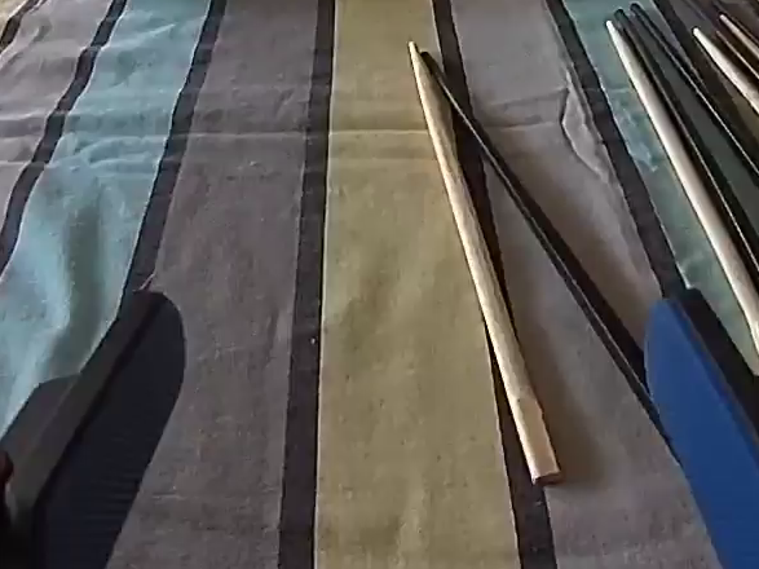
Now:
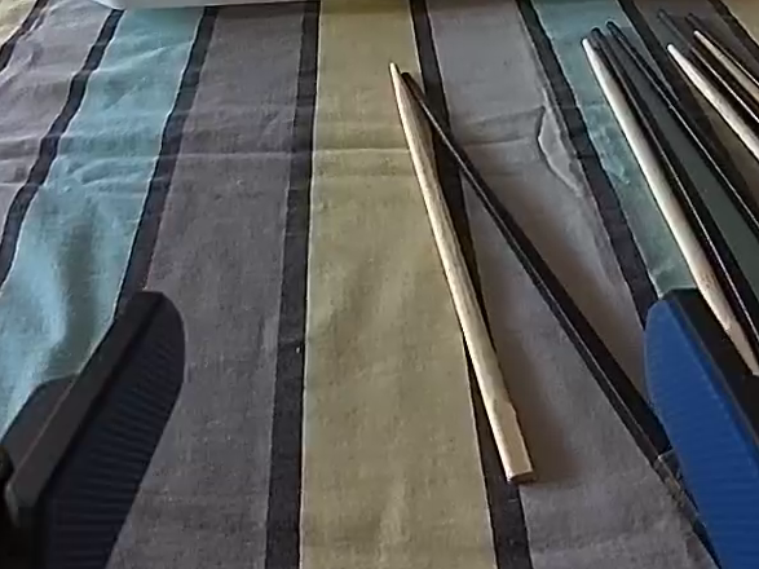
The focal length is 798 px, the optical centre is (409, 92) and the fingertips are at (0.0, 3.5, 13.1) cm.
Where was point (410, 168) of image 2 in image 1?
[430, 151]
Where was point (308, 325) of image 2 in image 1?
[323, 315]
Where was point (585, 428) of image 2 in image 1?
[611, 427]
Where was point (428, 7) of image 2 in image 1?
out of view
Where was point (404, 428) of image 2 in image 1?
[423, 427]
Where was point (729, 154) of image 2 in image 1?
[758, 143]
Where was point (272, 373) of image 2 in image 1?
[285, 365]
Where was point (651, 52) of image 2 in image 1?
[676, 36]
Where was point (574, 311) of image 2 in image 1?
[601, 302]
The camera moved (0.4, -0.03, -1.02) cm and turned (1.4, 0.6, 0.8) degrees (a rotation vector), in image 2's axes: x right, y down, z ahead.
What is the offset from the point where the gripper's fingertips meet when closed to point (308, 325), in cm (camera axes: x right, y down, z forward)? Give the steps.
Same point in image 1: (323, 315)
Lens distortion: too large to triangulate
Depth ≈ 21.9 cm
Right of the camera ≈ -2.9 cm
Down from the camera ≈ 6.6 cm
Offset = (right, down, depth) - fingertips = (-2.9, 6.6, 21.9) - (0.0, 3.5, 13.1) = (-2.9, 3.1, 8.8) cm
Between the fingers? no
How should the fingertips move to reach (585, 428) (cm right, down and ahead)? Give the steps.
Same point in image 1: (611, 427)
Lens distortion: too large to triangulate
Depth ≈ 18.7 cm
Right of the camera ≈ 4.5 cm
Down from the camera ≈ 8.6 cm
Offset = (right, down, depth) - fingertips = (4.5, 8.6, 18.7) - (0.0, 3.5, 13.1) = (4.5, 5.1, 5.6) cm
Between the fingers? no
